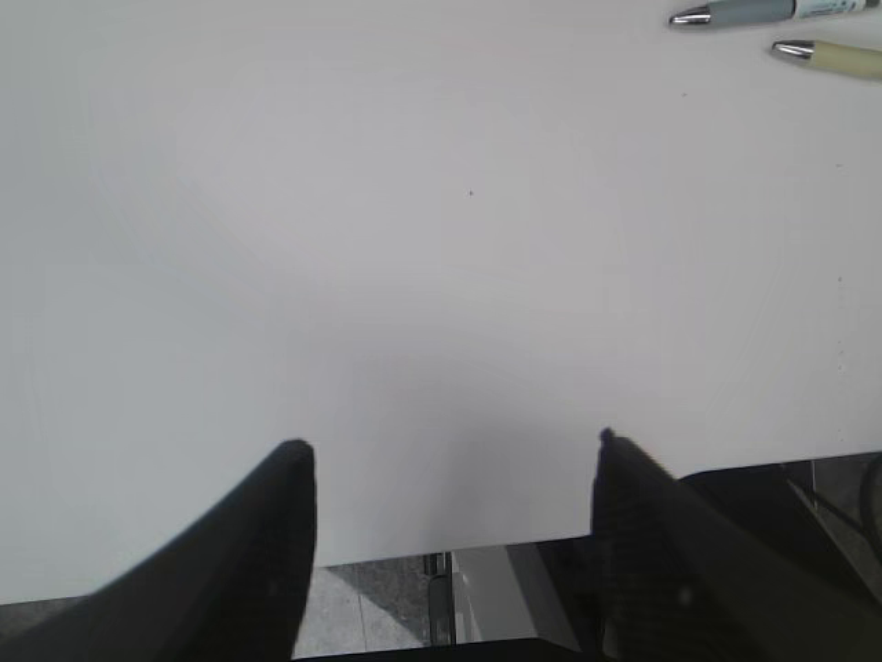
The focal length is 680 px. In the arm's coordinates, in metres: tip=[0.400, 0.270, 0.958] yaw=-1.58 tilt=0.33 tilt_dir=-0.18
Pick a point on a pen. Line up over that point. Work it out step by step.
Pen: pixel (824, 55)
Where the gripper would land: (423, 359)
Error right in the image ≈ 0.184 m
Error up in the image ≈ 0.141 m
Image right, in the arm's axes = (cos(yaw), sin(yaw)) = (cos(-1.58), sin(-1.58)) = (-0.009, -1.000)
Image up, in the arm's axes = (-sin(yaw), cos(yaw)) = (1.000, -0.009)
Move = error right × image right + error up × image up = 0.184 × (-0.009, -1.000) + 0.141 × (1.000, -0.009) = (0.139, -0.185) m
Goal = tip + move = (0.400, 0.270) + (0.139, -0.185) = (0.539, 0.085) m
Distance to move = √(0.139² + (-0.185)²) = 0.231 m
Lined up before moving (within 0.02 m)? 0.231 ≥ 0.02, so no
